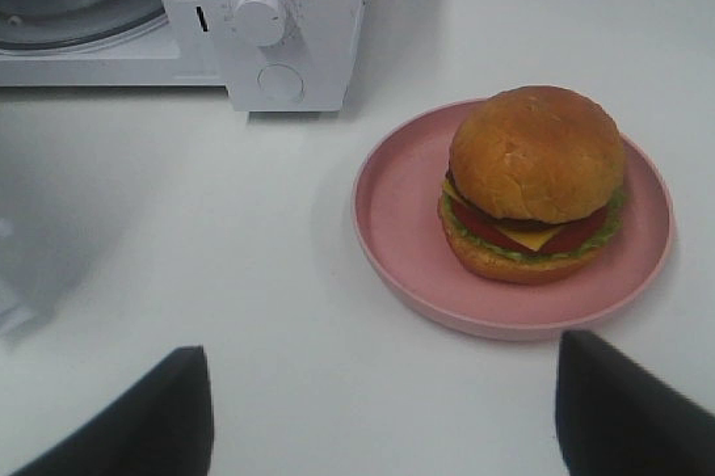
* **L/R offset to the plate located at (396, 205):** 2.5cm right
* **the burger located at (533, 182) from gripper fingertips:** 27.1cm
